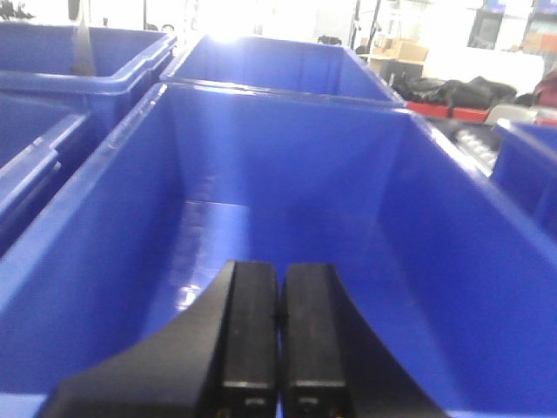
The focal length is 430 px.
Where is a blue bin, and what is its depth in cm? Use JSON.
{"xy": [252, 63], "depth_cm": 92.7}
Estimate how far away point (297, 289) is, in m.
0.108
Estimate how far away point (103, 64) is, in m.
0.719
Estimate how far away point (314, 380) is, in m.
0.073
